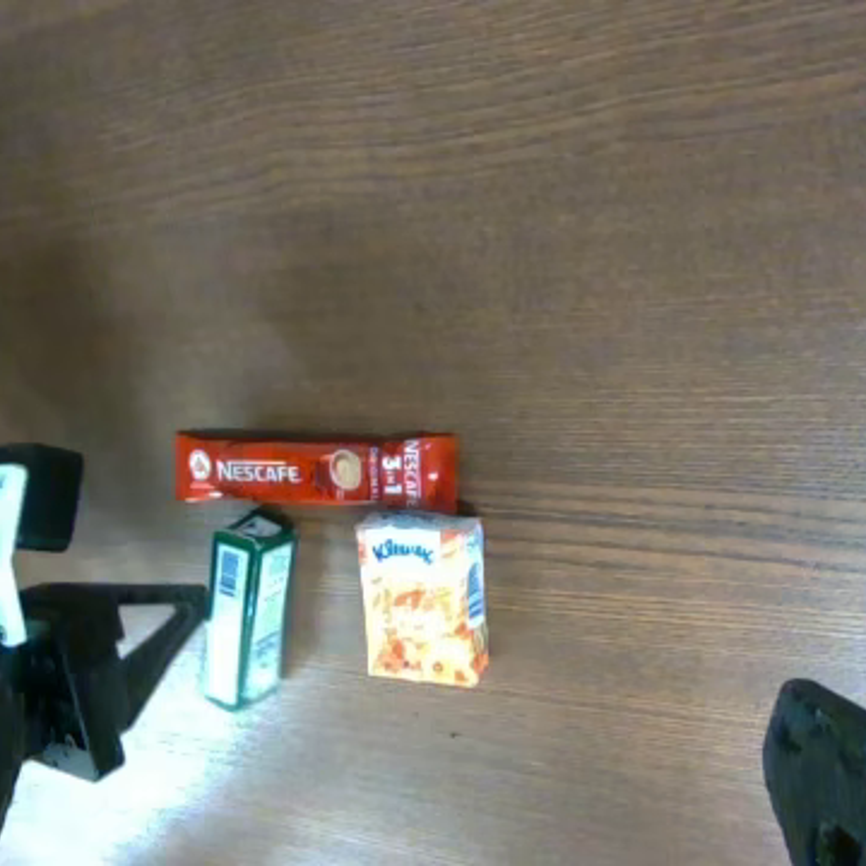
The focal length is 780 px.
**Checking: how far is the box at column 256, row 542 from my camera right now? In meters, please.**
0.371

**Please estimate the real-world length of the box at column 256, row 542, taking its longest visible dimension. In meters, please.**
0.101

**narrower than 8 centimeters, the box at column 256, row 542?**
yes

